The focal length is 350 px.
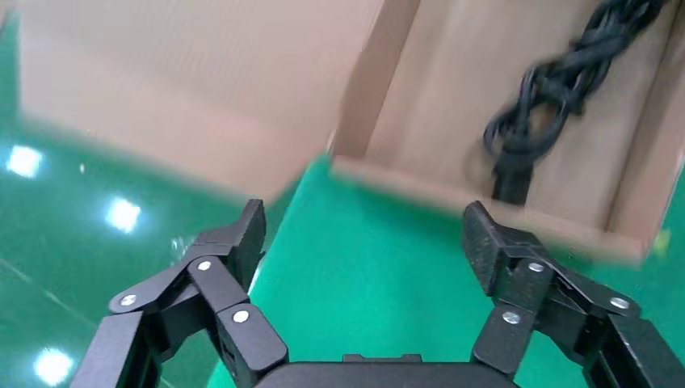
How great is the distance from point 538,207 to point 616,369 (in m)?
0.161

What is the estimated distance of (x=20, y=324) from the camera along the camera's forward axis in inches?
14.06

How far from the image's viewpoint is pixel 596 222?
0.223m

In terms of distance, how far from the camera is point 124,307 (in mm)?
94

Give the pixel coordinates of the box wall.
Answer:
(419, 183)

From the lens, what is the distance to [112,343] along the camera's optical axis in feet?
0.273

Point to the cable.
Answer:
(549, 89)

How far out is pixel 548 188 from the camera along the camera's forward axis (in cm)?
23.4

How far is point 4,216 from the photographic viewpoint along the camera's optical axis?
38.6 centimetres

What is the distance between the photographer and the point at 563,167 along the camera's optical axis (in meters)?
0.233

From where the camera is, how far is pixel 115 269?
13.06 inches

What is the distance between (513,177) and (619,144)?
73 mm

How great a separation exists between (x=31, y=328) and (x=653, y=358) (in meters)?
0.481

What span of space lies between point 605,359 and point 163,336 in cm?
12.4

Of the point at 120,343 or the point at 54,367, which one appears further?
the point at 54,367

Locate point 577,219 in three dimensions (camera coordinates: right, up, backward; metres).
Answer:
(0.152, -0.014, -0.227)

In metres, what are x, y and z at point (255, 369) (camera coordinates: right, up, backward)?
(-0.019, -0.037, -0.076)
